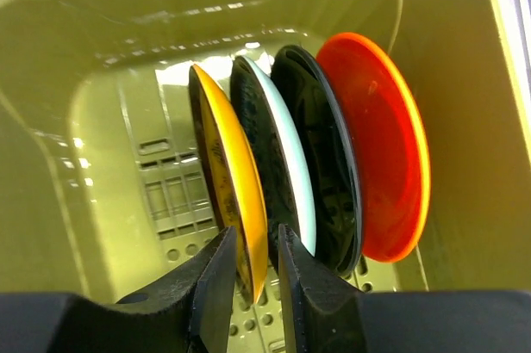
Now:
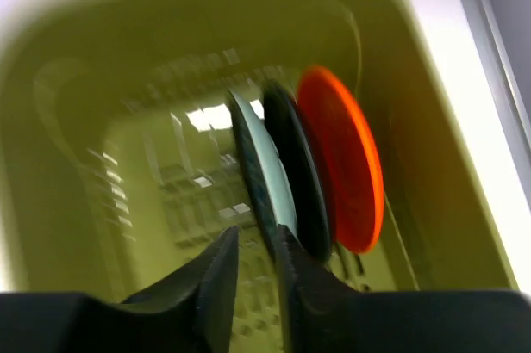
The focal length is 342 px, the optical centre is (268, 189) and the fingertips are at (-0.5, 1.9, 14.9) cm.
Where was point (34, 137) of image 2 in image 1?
out of view
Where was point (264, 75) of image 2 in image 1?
[273, 36]
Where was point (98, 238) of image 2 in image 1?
[65, 226]
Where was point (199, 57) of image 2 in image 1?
[197, 9]
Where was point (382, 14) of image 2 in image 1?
out of view
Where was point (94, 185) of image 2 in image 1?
[57, 159]
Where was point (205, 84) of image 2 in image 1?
[201, 42]
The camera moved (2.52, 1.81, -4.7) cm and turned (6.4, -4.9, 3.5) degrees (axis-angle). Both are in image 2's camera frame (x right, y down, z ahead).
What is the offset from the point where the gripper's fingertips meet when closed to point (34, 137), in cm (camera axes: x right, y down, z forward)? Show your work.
Match in image 1: out of view, so can't triangulate
Estimated depth ≈ 22.3 cm
Right of the camera ≈ -15.5 cm
Down from the camera ≈ -3.4 cm
From the fingertips = (right, down, depth) − fingertips = (-15.5, -3.4, 22.3) − (-0.5, 1.9, 14.9) = (-15.0, -5.3, 7.4) cm
Between the fingers? no
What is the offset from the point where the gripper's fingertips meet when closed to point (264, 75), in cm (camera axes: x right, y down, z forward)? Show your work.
Match in image 1: (273, 36)
Lens distortion: small
Without the rotation = (273, 36) rotated by (-6.4, 4.9, -3.5) degrees = (294, 78)
Parallax in x = 294 − 264 = 30 px
Pixels from centre = 294 − 268 = 26 px
Depth = (focal length × move right − pixels from centre × move ahead) / parallax = (342 × 2.52 − 26 × (-4.7)) / 30 = (861.84 − (-122.2)) / 30 = 984.04 / 30 = 32.8 cm
Right of the camera = (x − centre x) × depth / focal length = (264 − 268) × 32.8 / 342 = -0.4 cm
Down from the camera = (y − centre y) × depth / focal length = (75 − 189) × 32.8 / 342 = -10.9 cm
From the fingertips = (right, down, depth) − fingertips = (-0.4, -10.9, 32.8) − (-0.5, 1.9, 14.9) = (0.1, -12.8, 17.9) cm
Between the fingers? no
